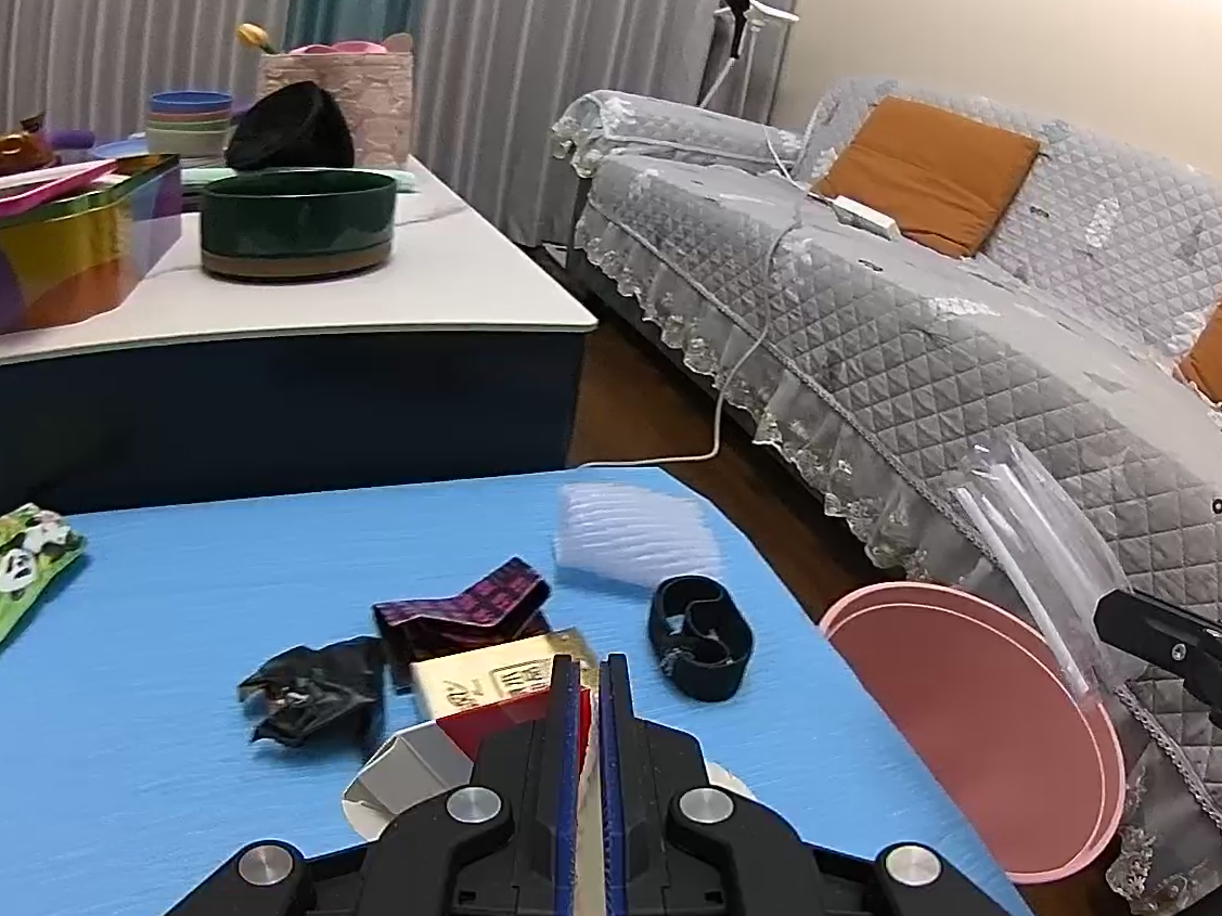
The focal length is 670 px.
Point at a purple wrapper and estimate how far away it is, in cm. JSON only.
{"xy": [472, 608], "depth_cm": 30.2}
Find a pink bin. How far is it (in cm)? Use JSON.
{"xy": [970, 722], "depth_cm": 46.6}
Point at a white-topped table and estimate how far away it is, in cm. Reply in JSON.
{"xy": [211, 310], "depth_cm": 33.0}
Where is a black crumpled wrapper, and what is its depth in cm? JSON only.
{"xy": [314, 689], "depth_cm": 23.5}
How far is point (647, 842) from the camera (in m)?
0.076
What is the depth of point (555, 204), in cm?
216.2
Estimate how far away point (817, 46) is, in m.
1.861
